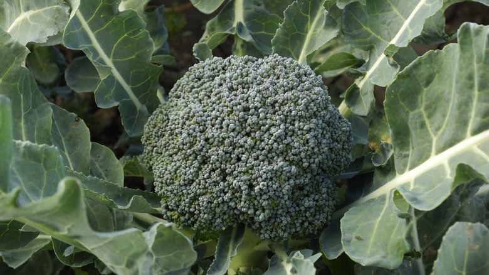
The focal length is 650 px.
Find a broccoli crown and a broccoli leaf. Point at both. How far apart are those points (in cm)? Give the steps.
Broccoli crown: at (247, 147), depth ≈ 47.9 cm
Broccoli leaf: at (117, 194), depth ≈ 49.7 cm
Gap in the image plane ≈ 10.5 cm
Depth gap = 49.7 - 47.9 = 1.8 cm
Distance = √(gap in the image plane² + depth gap²) = √(10.5² + 1.8²) = 10.7 cm
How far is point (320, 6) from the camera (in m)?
0.55
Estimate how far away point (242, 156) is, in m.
0.48
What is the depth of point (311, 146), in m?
0.48
